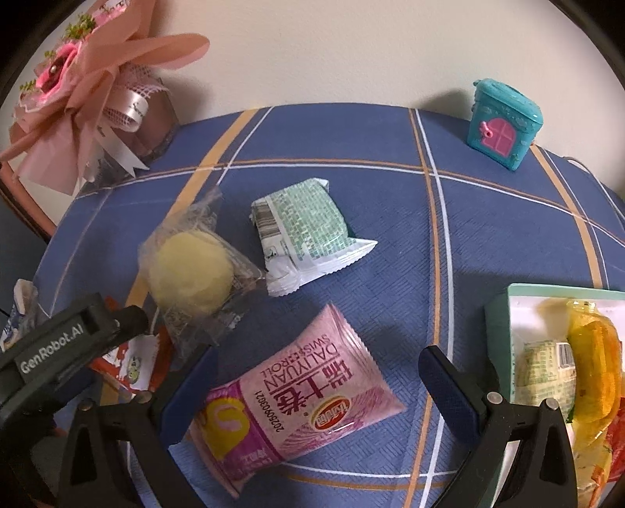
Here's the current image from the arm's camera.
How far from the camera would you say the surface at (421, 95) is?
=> roughly 0.231 m
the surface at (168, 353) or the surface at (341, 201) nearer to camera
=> the surface at (168, 353)
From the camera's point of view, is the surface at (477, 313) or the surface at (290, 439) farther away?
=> the surface at (477, 313)
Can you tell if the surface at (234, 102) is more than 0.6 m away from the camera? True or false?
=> false
